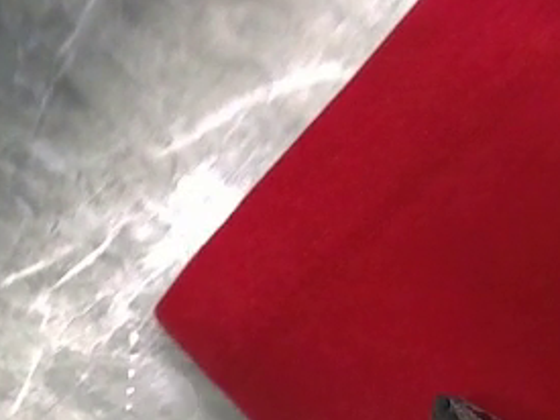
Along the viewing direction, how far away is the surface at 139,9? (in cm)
That's 18.3 cm.

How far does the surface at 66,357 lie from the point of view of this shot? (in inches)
Close to 7.7 in.

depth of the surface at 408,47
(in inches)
6.5 in, roughly.

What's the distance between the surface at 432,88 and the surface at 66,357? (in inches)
Just about 4.3 in.

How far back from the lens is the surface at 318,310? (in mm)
174 mm.

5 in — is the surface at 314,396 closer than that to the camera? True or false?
False.

